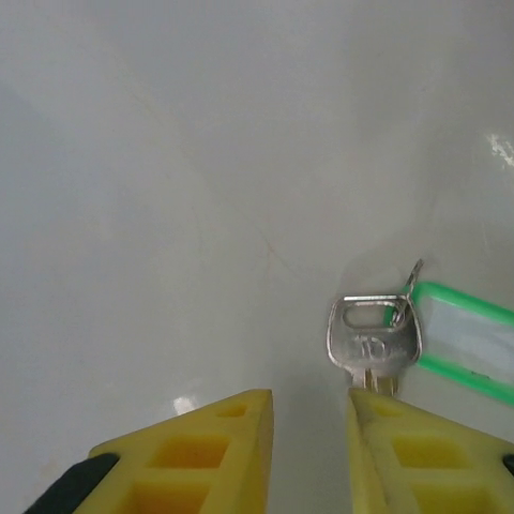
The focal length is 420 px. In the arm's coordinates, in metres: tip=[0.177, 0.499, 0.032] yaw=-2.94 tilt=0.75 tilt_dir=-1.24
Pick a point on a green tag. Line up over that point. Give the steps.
Green tag: pixel (493, 348)
Spot straight below the gripper: (317, 402)
Gap right in the picture ≈ 0.046 m
Gap up in the picture ≈ 0.013 m
Picture right, in the arm's axes = (cos(yaw), sin(yaw)) = (cos(-2.94), sin(-2.94)) = (-0.980, -0.200)
Picture up, in the arm's axes = (-sin(yaw), cos(yaw)) = (0.200, -0.980)
Move = gap right × picture right + gap up × picture up = 0.046 × (-0.980, -0.200) + 0.013 × (0.200, -0.980) = (-0.042, -0.022) m
Target = tip + move = (0.177, 0.499) + (-0.042, -0.022) = (0.135, 0.477) m
Distance to move = √((-0.042)² + (-0.022)²) = 0.047 m
Lined up before the move (within 0.02 m)? 0.047 ≥ 0.02, so no
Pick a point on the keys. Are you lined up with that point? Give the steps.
Keys: pixel (375, 334)
Spot straight below the gripper: (317, 402)
Gap right in the picture ≈ 0.016 m
Gap up in the picture ≈ 0.017 m
Picture right, in the arm's axes = (cos(yaw), sin(yaw)) = (cos(-2.94), sin(-2.94)) = (-0.980, -0.200)
Picture up, in the arm's axes = (-sin(yaw), cos(yaw)) = (0.200, -0.980)
Move = gap right × picture right + gap up × picture up = 0.016 × (-0.980, -0.200) + 0.017 × (0.200, -0.980) = (-0.012, -0.020) m
Target = tip + move = (0.177, 0.499) + (-0.012, -0.020) = (0.165, 0.479) m
Distance to move = √((-0.012)² + (-0.020)²) = 0.023 m
Lined up (within 0.02 m)? 0.023 ≥ 0.02, so no
